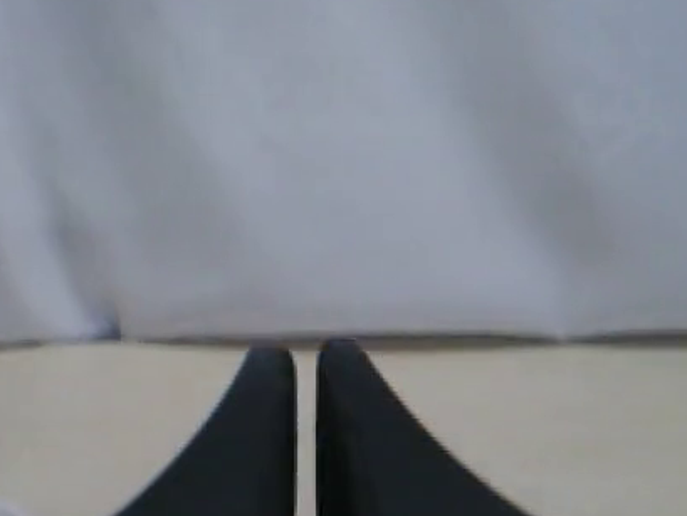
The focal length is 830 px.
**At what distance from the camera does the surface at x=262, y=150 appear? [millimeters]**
I'd estimate 652 millimeters.

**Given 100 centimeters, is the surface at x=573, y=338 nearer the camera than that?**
yes

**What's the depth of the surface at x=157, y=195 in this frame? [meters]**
I'd say 0.674 meters.

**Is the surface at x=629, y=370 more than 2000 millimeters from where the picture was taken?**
no

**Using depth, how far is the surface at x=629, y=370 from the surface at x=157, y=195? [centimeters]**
Straight line: 40.1 centimeters.

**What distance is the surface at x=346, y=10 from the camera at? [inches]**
Roughly 24.3 inches.

